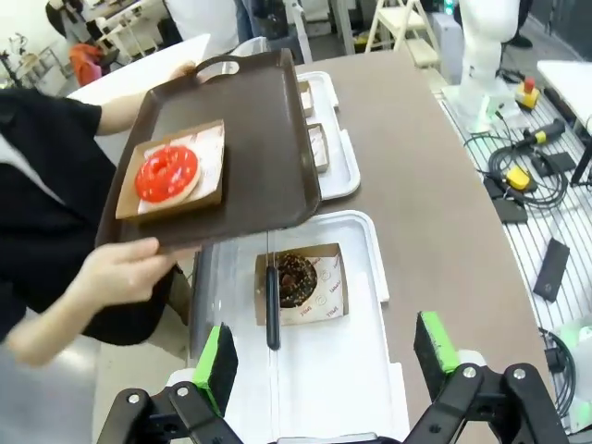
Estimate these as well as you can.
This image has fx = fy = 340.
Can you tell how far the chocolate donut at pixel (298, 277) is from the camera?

It's about 53.7 cm away.

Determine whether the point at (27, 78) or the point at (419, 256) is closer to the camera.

Looks like the point at (419, 256).

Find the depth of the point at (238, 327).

Maybe 52.9 cm.

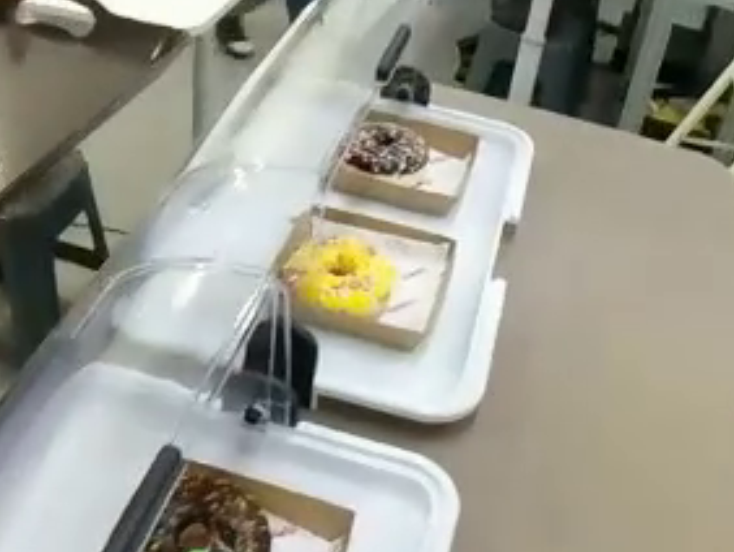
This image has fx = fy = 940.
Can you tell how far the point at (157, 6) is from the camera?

It's about 124.1 cm away.

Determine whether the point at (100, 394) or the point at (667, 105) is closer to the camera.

Looks like the point at (100, 394).

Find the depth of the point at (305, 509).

Maybe 61.2 cm.

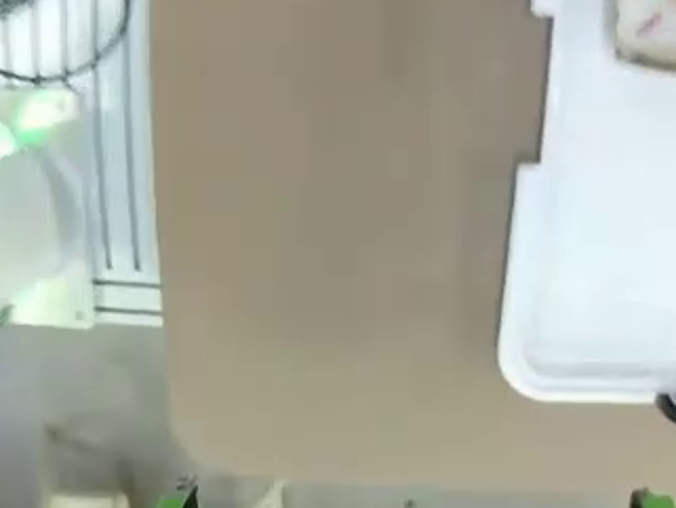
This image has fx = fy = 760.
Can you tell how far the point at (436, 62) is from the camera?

It's about 49.4 cm away.

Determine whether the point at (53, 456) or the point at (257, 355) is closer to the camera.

Looks like the point at (257, 355).

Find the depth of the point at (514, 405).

Maybe 59.0 cm.

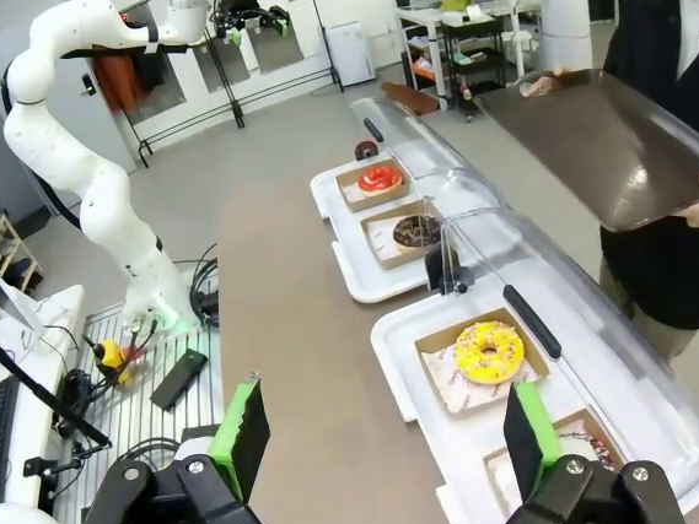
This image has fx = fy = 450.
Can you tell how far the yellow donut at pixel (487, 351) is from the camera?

It's about 58.8 cm away.

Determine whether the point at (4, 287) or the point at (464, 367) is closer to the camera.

Looks like the point at (464, 367).

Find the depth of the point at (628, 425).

Maybe 45.2 cm.

